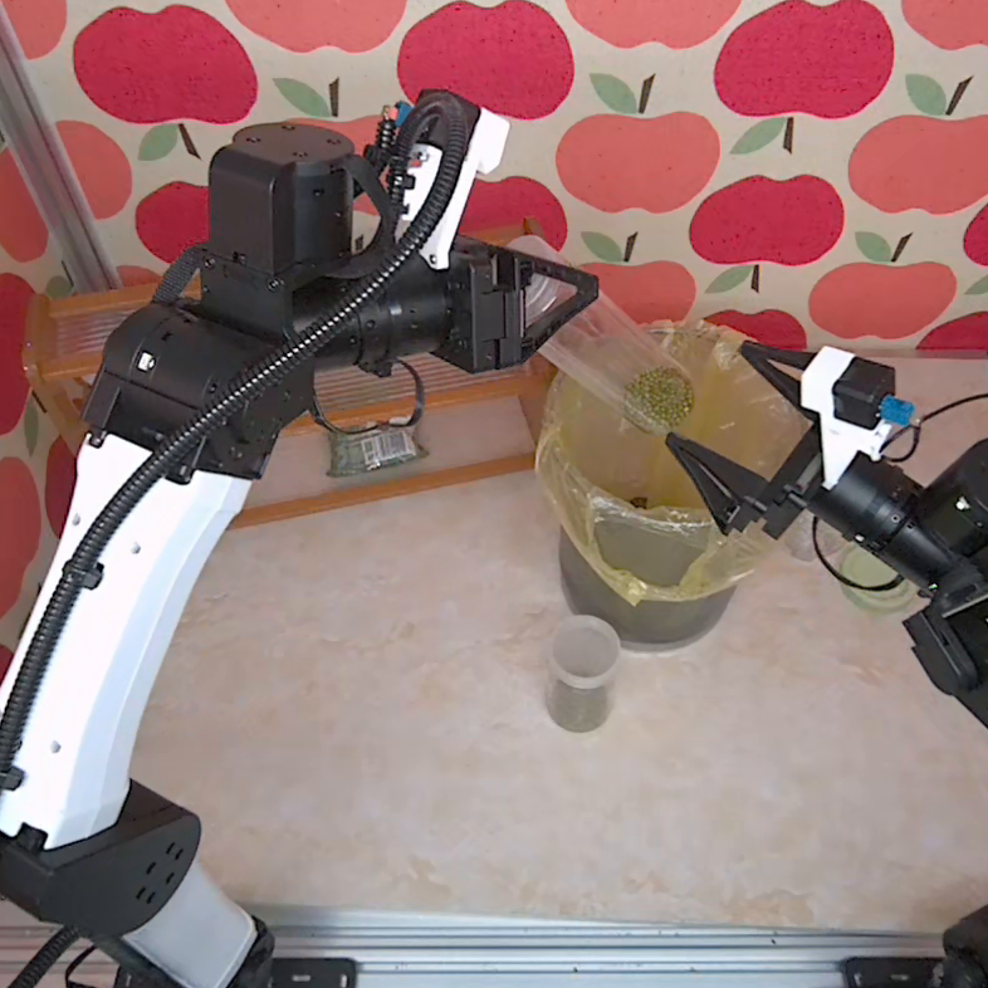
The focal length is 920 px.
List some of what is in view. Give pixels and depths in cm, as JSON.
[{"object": "short clear jar with beans", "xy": [583, 675], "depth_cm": 82.2}]
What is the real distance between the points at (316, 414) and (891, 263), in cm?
90.5
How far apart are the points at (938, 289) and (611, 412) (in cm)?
57.0
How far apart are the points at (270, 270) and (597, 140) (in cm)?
69.4
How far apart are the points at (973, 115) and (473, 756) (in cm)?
86.7
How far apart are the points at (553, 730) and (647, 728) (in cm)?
9.3
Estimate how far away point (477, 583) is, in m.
1.014
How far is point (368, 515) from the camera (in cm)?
106.2
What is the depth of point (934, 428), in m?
0.571
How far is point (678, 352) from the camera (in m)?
0.888
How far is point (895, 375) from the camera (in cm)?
54.2
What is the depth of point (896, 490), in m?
0.599
